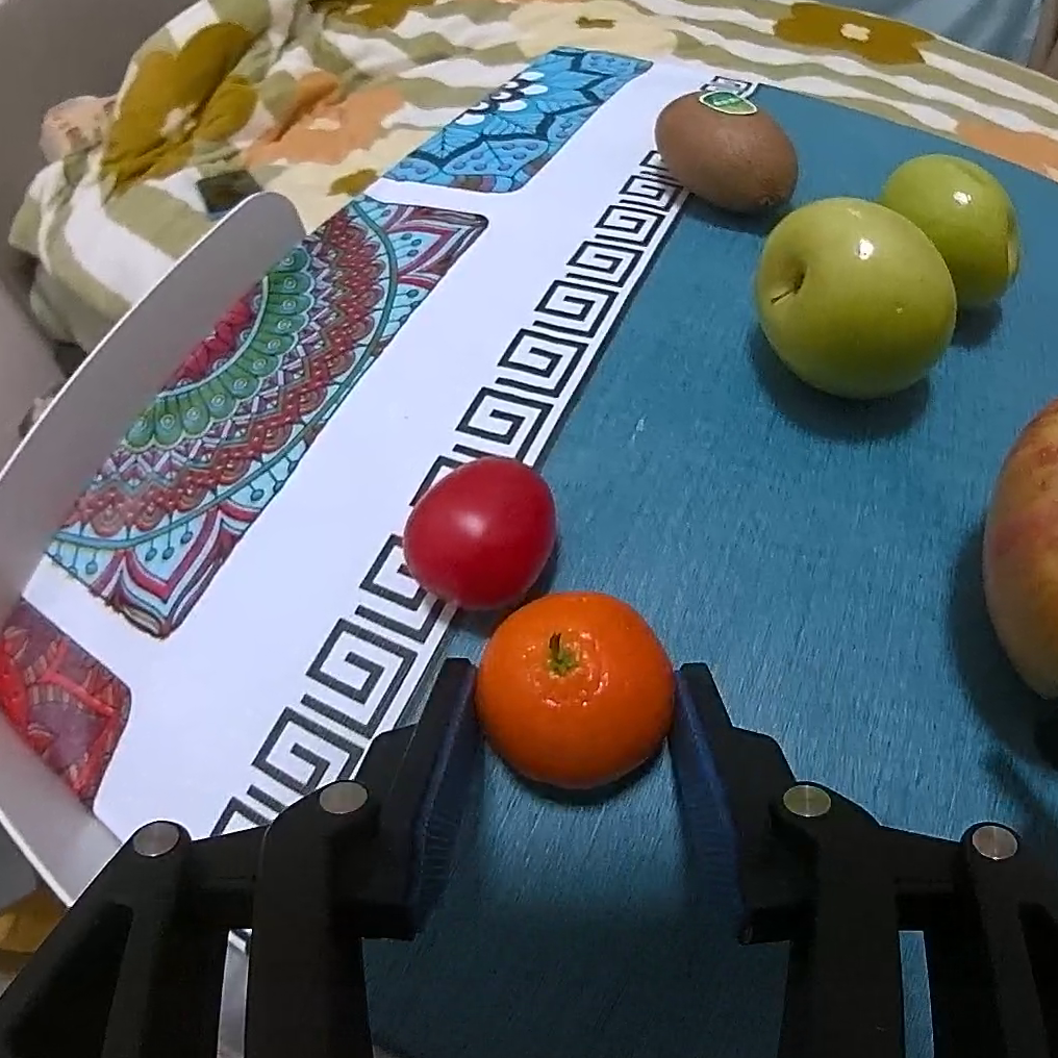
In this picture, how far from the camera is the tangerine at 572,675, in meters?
Roughly 0.104 meters.
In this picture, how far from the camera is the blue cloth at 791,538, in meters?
Roughly 0.147 meters.
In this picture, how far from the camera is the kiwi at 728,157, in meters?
Roughly 0.193 meters.
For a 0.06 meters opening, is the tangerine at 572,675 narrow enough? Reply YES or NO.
YES.
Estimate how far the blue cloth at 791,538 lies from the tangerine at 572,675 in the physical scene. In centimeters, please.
Roughly 7.1 centimeters.
